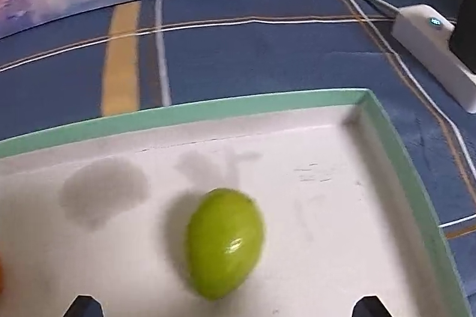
Question: width of the green fruit seen at 224,233? I need it in centimetres. Number only.
Answer: 3.5

Question: Depth estimate for the green fruit seen at 224,233, please. I need it in centimetres. Number only.
Answer: 16.3

Question: Give an estimate of the overall length of the green fruit seen at 224,233. I need it in centimetres. Number only.
Answer: 5.0

